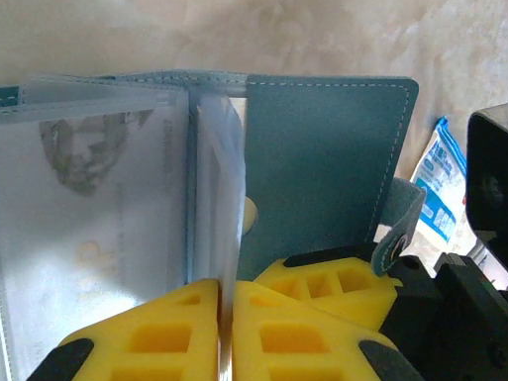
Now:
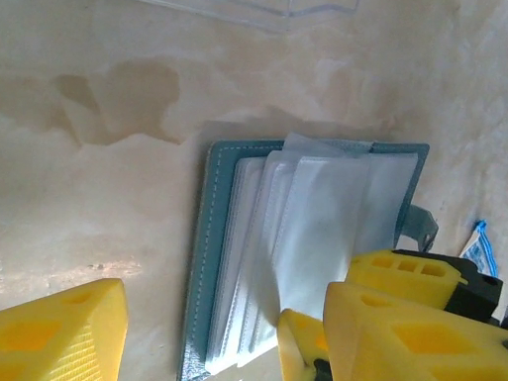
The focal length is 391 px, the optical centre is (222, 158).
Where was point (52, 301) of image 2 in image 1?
on the gripper
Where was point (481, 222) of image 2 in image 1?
[441, 119]
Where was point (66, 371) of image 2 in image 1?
on the gripper
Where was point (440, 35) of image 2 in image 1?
out of view
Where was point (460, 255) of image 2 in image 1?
[419, 164]
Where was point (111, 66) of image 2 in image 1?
out of view
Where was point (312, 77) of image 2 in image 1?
out of view
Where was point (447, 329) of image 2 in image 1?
on the gripper
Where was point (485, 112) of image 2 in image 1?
out of view
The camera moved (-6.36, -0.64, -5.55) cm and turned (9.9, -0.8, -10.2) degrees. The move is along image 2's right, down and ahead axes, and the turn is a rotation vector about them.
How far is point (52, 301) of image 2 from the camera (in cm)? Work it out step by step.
In image 1: it moves with the camera, so can't triangulate
Depth ~ 7.7 cm
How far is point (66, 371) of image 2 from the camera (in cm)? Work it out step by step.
In image 1: it moves with the camera, so can't triangulate
Depth ~ 6.1 cm
